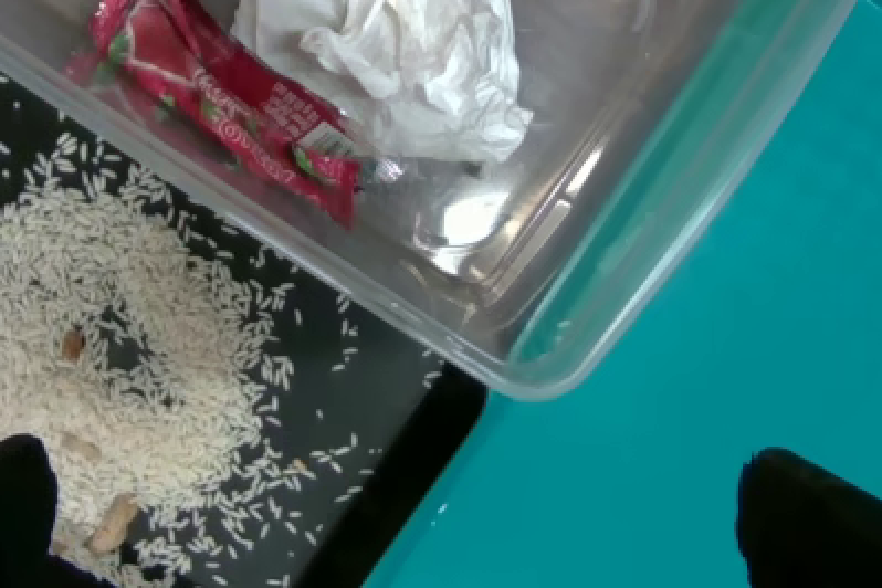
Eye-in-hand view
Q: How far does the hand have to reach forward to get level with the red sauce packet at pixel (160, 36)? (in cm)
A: Close to 18.4 cm.
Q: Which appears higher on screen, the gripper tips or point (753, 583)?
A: In the shot, the gripper tips appear higher than point (753, 583).
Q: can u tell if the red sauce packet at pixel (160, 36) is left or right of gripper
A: Hmm, left.
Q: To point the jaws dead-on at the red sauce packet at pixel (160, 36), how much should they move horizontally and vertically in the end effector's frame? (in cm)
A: The gripper should go 8.4 cm to the left and 2.0 cm up.
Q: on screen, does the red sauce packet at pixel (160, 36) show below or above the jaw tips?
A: In the image, the red sauce packet at pixel (160, 36) is above the jaw tips.
